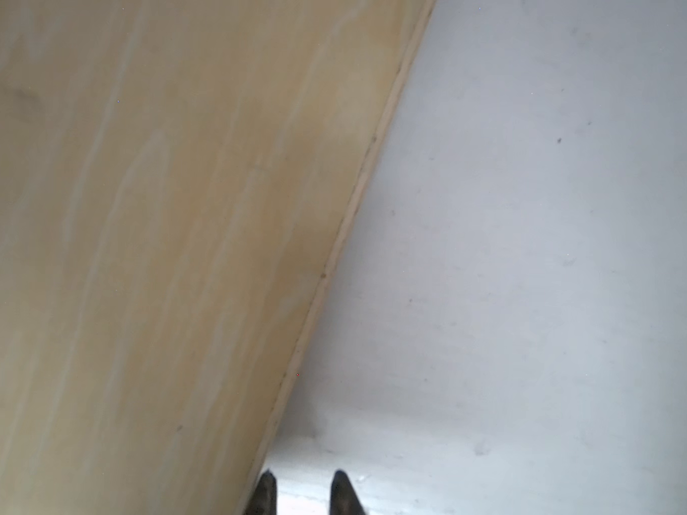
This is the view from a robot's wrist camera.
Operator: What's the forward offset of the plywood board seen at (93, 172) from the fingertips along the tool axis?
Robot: Around 3.2 centimetres to go.
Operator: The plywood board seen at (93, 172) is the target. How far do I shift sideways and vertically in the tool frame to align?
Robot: Move 5.5 centimetres to the left and 7.4 centimetres up.
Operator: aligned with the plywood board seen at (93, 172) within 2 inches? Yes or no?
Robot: no
